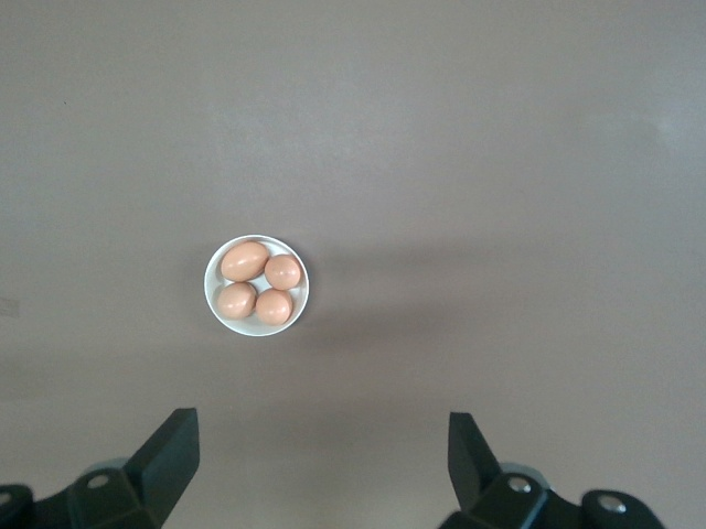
1. With a close-up lens at one fixed working distance, which of the bowl seen at 248,325 or the egg seen at 244,261 would take more scanning to image completely?
the bowl
2. False or true: the egg seen at 244,261 is not smaller than the bowl seen at 248,325 in real life?
false
